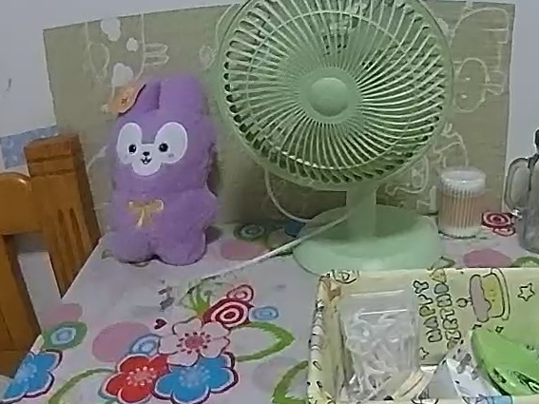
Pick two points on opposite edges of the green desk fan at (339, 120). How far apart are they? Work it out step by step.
Actual size ~ 20.5 cm
Endpoints: (227, 120), (445, 120)
Apparent size = 445 - 227 = 218 px
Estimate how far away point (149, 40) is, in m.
0.65
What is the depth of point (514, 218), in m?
0.76
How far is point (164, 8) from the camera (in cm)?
63.5
